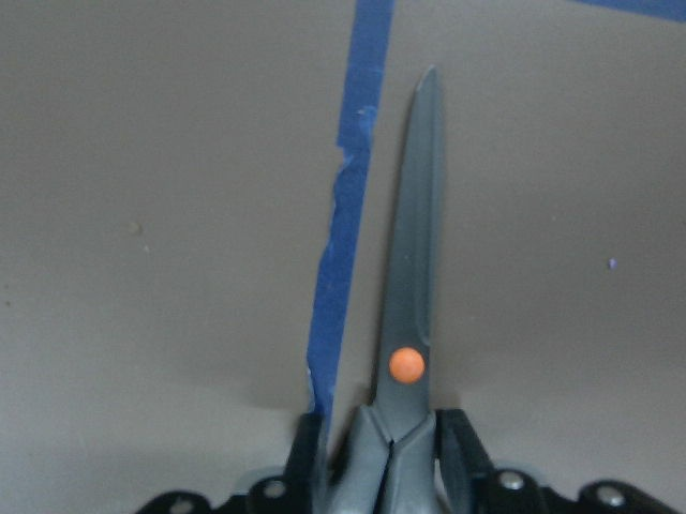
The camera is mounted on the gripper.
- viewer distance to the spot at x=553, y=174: 14.3 centimeters
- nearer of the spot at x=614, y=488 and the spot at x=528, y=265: the spot at x=614, y=488
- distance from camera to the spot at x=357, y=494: 14.4 centimeters
